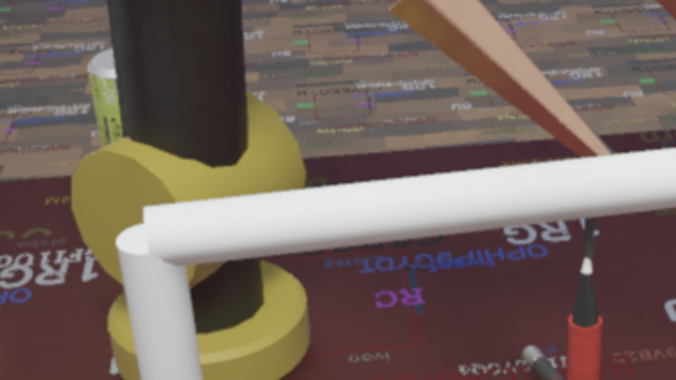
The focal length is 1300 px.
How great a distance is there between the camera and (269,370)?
2.585 ft

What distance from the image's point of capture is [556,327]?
83.0 centimetres

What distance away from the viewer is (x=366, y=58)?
9.707 ft

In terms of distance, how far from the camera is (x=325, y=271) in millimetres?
913

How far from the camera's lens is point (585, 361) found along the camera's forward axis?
0.42 meters

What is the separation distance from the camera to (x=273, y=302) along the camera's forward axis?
0.82m
